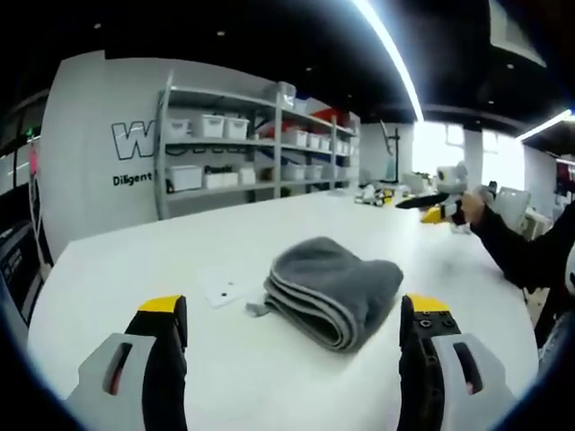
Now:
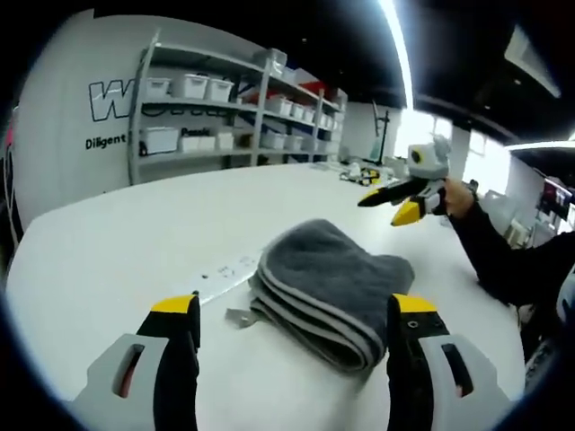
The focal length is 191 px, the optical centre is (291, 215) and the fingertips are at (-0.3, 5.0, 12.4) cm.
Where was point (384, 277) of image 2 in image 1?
[368, 275]
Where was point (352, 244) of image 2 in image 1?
[347, 253]
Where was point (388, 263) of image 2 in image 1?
[375, 265]
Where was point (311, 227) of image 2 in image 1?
[313, 242]
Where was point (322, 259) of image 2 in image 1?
[320, 264]
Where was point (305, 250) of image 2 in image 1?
[308, 258]
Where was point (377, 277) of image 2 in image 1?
[363, 275]
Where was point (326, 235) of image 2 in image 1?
[325, 247]
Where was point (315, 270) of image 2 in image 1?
[314, 272]
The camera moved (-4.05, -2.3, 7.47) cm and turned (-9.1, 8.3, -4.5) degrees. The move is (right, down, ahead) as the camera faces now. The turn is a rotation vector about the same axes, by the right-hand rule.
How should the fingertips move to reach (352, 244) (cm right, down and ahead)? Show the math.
In image 1: (347, 253)
Lens distortion: small
Without the rotation = (347, 253) rotated by (9.1, -8.3, 4.5) degrees = (315, 224)
Disparity in x = 315 - 352 = -37 px
Pixels from centre = 315 - 291 = 24 px
Depth = (focal length × move right - pixels from centre × move ahead) / disparity = (191 × (-4.05) - 24 × 7.47) / (-37) = (-773.55 - 179.28) / (-37) = -952.83 / (-37) = 25.8 cm
Right of the camera ≈ 8.6 cm
Down from the camera ≈ 4.2 cm
Offset = (right, down, depth) - fingertips = (8.6, 4.2, 25.8) - (-0.3, 5.0, 12.4) = (8.9, -0.8, 13.4) cm
Is that point where the fingertips would close? no
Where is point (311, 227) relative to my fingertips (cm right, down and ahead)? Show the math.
In image 1: (313, 242)
Lens distortion: small
Without the rotation = (313, 242) rotated by (9.1, -8.3, 4.5) degrees = (284, 212)
Disparity in x = 284 - 311 = -27 px
Pixels from centre = 284 - 291 = -7 px
Depth = (focal length × move right - pixels from centre × move ahead) / disparity = (191 × (-4.05) - (-7) × 7.47) / (-27) = (-773.55 - (-52.29)) / (-27) = -721.26 / (-27) = 26.7 cm
Right of the camera = (x - centre x) × depth / focal length = (311 - 291) × 26.7 / 191 = 2.8 cm
Down from the camera = (y - centre y) × depth / focal length = (227 - 215) × 26.7 / 191 = 1.7 cm
Offset = (right, down, depth) - fingertips = (2.8, 1.7, 26.7) - (-0.3, 5.0, 12.4) = (3.1, -3.3, 14.3) cm
Is that point where the fingertips would close? no
